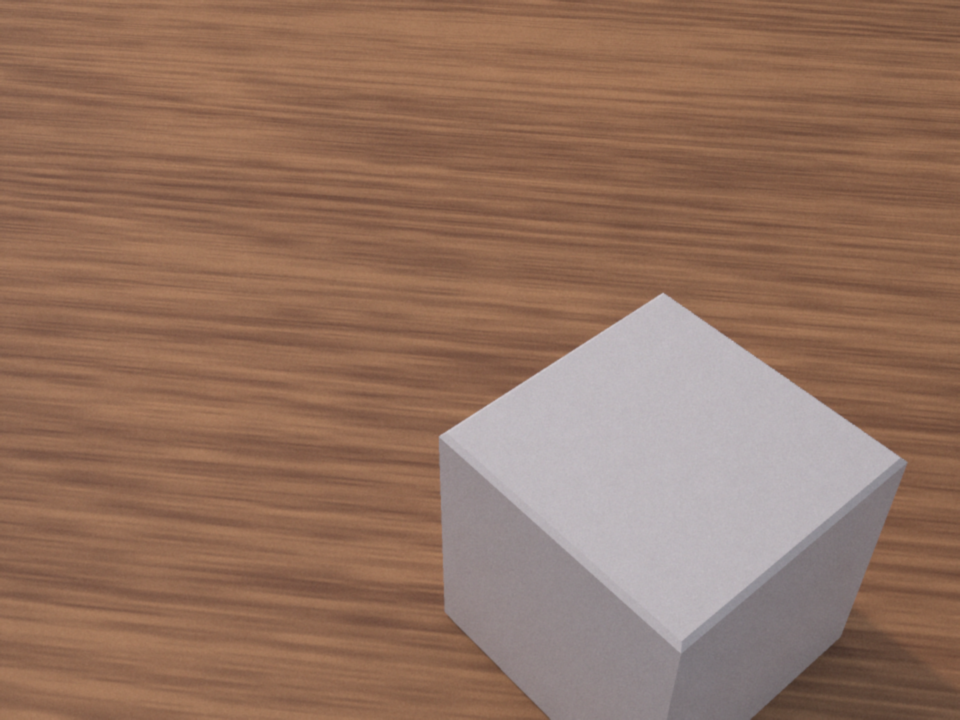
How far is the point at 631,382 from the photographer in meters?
0.203

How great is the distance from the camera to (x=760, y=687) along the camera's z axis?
20.9 centimetres

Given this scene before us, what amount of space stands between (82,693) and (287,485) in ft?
0.187

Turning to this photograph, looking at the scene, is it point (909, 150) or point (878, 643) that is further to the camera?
point (909, 150)

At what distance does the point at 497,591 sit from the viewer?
0.681 ft

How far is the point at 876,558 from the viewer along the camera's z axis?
24.2 cm

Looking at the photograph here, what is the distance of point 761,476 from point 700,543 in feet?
0.055

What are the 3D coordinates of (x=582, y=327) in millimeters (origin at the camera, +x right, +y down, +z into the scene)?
(24, -8, 287)

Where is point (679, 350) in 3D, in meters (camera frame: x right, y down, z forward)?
(0.034, -0.002, 0.208)

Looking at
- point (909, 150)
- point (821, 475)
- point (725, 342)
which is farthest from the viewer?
point (909, 150)

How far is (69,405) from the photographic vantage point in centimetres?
27.0

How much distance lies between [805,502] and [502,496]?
46 millimetres

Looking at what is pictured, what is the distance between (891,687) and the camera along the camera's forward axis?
0.222 meters

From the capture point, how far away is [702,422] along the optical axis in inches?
7.75

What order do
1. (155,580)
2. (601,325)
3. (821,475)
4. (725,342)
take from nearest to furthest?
(821,475)
(725,342)
(155,580)
(601,325)

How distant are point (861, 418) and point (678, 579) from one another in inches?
4.26

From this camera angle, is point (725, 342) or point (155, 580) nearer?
point (725, 342)

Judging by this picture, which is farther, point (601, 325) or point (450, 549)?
point (601, 325)

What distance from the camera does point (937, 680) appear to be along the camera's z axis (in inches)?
8.77

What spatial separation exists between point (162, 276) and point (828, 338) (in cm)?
15.9

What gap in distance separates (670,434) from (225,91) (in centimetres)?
21.2

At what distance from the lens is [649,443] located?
194 mm

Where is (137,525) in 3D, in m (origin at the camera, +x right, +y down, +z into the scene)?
(-0.069, 0.033, 0.247)
